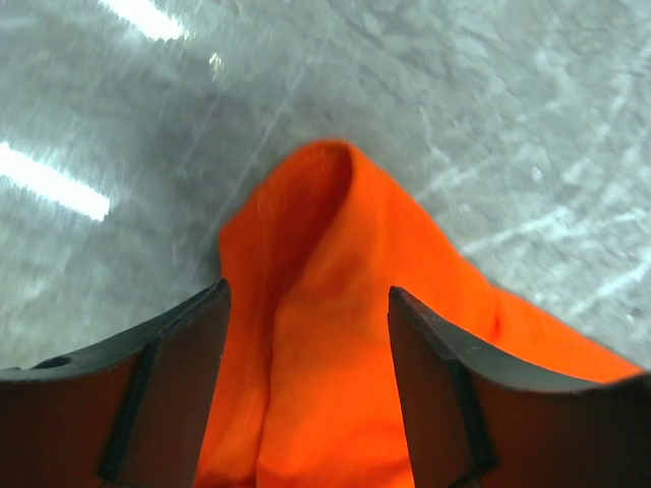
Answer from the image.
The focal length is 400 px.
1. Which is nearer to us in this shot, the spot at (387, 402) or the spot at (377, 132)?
The spot at (377, 132).
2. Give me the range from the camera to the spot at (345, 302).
18.8 cm.
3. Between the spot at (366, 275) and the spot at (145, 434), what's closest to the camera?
The spot at (145, 434).
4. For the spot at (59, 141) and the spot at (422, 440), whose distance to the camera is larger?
The spot at (59, 141).
